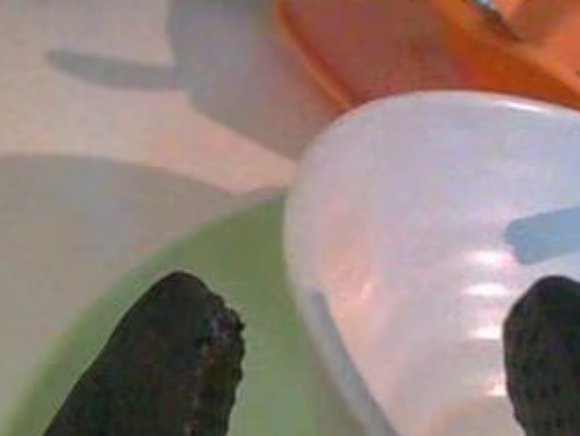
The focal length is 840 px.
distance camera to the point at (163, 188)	26 centimetres.
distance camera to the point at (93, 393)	7 centimetres.
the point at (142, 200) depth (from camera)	25 centimetres.
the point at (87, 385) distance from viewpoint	8 centimetres.
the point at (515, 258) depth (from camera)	18 centimetres.
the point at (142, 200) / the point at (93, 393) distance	18 centimetres.
